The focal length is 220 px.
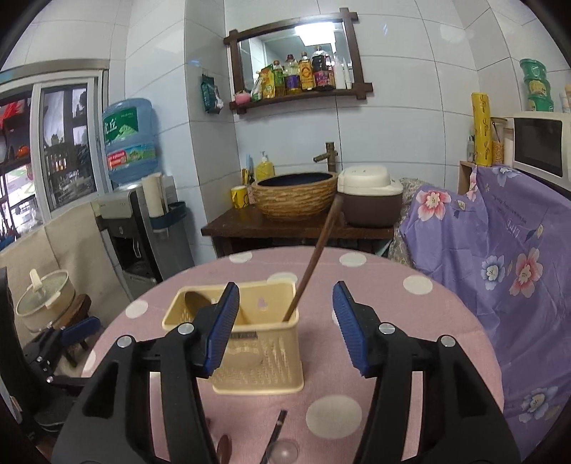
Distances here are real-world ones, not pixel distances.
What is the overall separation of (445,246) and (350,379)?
1.873 ft

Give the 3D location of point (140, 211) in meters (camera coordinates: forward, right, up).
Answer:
(0.750, -0.593, 0.077)

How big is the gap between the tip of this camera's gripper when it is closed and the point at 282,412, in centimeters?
21.1

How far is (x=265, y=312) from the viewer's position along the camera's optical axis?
254 millimetres

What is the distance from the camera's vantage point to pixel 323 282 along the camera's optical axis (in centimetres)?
47.4

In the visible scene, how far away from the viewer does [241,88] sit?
1031mm

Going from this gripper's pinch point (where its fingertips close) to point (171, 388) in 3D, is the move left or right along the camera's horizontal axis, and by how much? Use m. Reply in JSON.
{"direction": "left", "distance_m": 0.038}

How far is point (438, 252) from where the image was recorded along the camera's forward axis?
588mm

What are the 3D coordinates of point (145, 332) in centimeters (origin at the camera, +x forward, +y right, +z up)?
(35.5, -29.5, -21.4)

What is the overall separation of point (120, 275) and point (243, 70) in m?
1.339

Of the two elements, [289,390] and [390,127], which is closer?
[289,390]

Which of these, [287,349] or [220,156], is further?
[220,156]

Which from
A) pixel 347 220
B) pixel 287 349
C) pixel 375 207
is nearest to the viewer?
pixel 287 349

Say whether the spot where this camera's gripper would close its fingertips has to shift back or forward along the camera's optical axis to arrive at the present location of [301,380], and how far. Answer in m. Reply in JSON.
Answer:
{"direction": "forward", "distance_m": 0.116}

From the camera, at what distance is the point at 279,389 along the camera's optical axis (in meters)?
0.239

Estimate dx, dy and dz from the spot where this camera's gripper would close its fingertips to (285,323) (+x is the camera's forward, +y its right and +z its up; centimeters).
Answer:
(5.4, -0.2, -4.6)

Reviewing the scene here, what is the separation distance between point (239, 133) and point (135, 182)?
0.652 metres

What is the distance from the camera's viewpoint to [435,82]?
0.743 meters

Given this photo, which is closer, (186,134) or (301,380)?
(301,380)

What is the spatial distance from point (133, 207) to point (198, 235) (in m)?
0.370

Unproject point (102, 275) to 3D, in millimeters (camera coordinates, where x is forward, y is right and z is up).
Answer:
(803, -923, -226)

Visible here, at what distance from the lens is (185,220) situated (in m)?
1.010

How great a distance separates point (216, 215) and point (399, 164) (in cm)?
96.8

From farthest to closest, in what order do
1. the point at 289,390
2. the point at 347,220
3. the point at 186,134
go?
the point at 186,134 → the point at 347,220 → the point at 289,390

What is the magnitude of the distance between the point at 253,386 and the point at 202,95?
1.098 metres

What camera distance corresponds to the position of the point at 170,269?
92.9 centimetres

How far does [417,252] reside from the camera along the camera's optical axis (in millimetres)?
626
